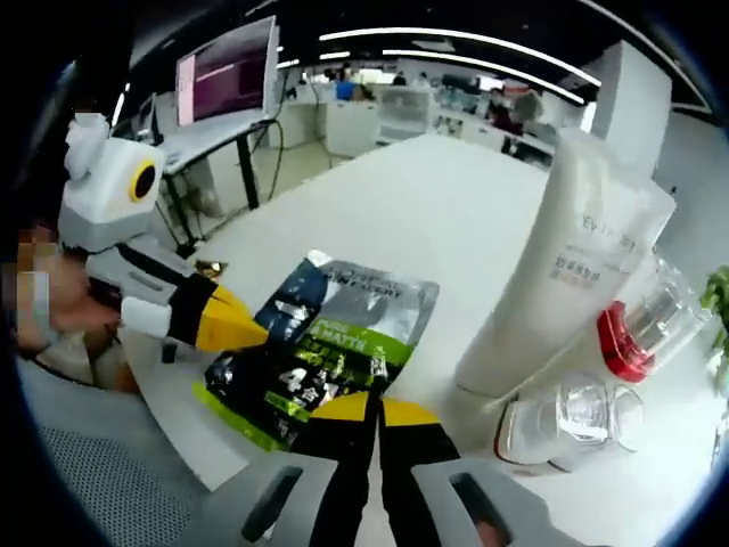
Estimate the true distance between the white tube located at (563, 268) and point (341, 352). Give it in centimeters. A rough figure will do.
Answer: I'd say 12 centimeters.
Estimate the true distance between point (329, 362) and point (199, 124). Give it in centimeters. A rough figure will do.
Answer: I'd say 63 centimeters.
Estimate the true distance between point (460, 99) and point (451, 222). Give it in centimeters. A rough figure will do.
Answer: I'd say 371 centimeters.
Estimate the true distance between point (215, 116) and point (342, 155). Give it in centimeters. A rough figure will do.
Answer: I'd say 247 centimeters.
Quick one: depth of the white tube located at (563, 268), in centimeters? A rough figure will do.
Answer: Roughly 7 centimeters from the viewpoint.
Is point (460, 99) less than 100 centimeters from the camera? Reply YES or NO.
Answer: NO
